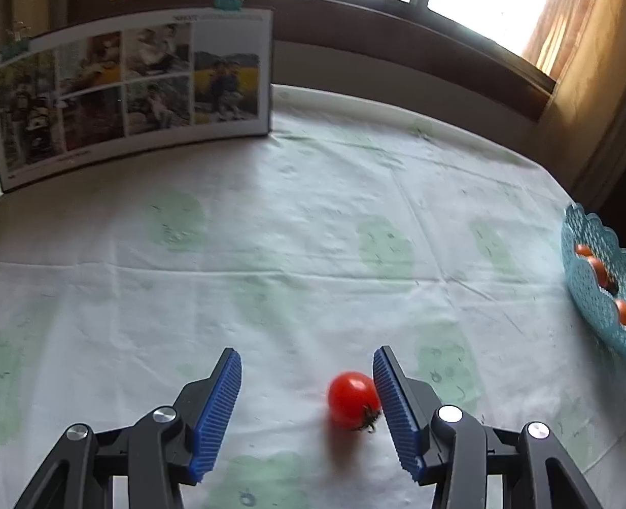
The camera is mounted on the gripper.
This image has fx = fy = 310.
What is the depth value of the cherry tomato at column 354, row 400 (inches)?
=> About 4.8 inches.
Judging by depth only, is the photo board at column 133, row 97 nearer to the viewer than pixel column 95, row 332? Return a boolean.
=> False
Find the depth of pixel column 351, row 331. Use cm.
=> About 17.2 centimetres.
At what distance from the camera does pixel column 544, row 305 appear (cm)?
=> About 22.4 centimetres.
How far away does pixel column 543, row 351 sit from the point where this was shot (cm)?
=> About 18.7 centimetres.
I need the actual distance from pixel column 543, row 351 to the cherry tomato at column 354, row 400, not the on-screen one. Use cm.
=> About 17.7 centimetres.
